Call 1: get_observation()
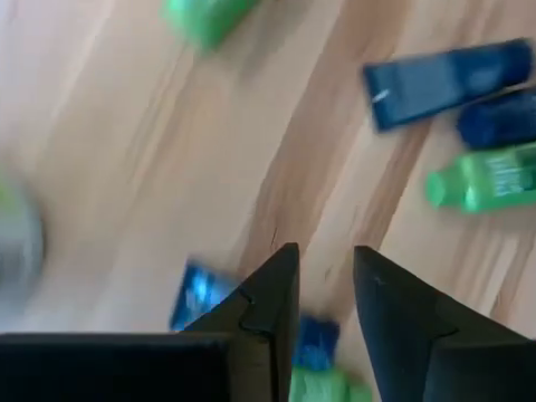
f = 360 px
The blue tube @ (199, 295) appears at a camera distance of 22.3 centimeters.
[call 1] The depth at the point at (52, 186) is 23.2 centimeters.
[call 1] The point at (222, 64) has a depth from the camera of 23.6 centimeters.
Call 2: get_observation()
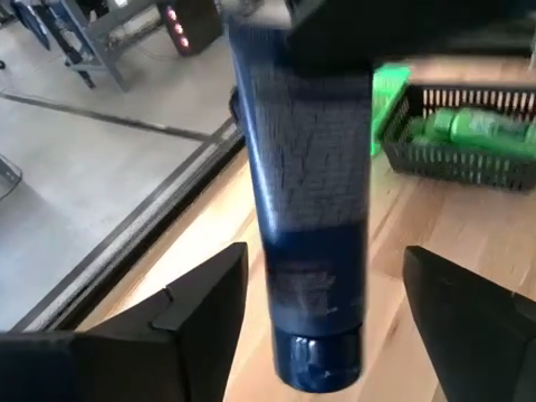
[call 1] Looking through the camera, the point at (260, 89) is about 23.5 centimeters away.
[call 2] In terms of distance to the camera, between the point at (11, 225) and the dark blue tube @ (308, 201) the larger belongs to the point at (11, 225).
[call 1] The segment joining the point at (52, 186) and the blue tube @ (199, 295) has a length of 11.3 centimeters.
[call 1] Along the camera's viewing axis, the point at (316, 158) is 23.4 centimeters out.
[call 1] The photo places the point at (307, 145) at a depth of 23.4 centimeters.
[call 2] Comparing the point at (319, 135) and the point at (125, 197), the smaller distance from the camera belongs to the point at (319, 135).
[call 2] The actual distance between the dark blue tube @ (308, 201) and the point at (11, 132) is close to 384.1 centimeters.
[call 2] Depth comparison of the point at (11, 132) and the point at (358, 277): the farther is the point at (11, 132).
